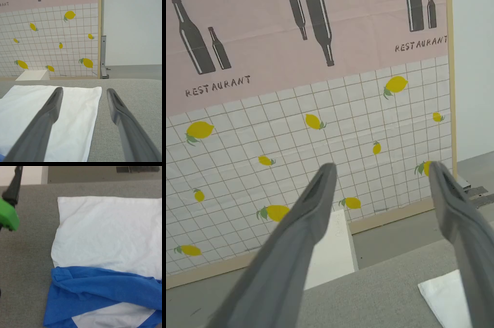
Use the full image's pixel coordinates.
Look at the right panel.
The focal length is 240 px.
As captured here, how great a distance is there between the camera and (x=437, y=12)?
0.65 m

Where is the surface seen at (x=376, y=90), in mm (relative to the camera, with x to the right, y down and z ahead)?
(146, -234, 738)

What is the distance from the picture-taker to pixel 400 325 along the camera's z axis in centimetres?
31.8

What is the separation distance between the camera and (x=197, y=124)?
0.75 m

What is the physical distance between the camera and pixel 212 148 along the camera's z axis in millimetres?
790

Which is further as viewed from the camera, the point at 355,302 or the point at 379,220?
the point at 379,220

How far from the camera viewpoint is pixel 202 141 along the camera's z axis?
775 millimetres

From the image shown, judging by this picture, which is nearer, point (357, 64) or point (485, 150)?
point (357, 64)

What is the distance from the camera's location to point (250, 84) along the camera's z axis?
710 mm

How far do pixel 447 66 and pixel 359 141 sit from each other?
38.2 centimetres

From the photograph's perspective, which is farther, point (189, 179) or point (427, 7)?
point (189, 179)

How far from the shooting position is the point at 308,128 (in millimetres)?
781

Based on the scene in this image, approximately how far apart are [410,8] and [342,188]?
0.63m

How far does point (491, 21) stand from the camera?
80.7cm

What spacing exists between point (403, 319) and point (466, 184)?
2.618 ft

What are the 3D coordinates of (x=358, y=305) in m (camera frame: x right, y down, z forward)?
(0.043, 0.215, 0.365)

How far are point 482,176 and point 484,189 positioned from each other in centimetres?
11.1
